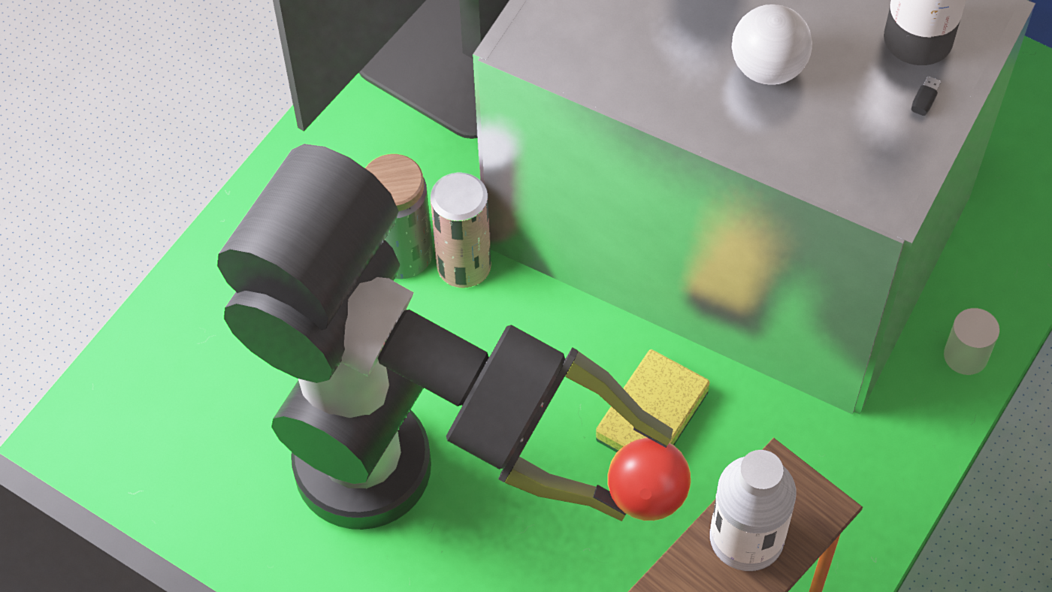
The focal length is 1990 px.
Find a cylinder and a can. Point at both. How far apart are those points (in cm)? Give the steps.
Cylinder: at (971, 341), depth ≈ 186.0 cm
Can: at (461, 230), depth ≈ 185.8 cm
Gap across the image ≈ 48.7 cm
Depth gap = 186.0 - 185.8 = 0.2 cm
Straight-line distance = sqrt(gap across the image^2 + depth gap^2) = sqrt(48.7^2 + 0.2^2) = 48.7 cm
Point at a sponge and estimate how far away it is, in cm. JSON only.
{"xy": [658, 397], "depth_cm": 186.8}
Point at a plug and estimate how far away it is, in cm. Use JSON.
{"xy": [926, 96], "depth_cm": 167.3}
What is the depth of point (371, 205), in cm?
149.5
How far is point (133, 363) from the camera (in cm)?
192.0
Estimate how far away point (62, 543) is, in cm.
156.7
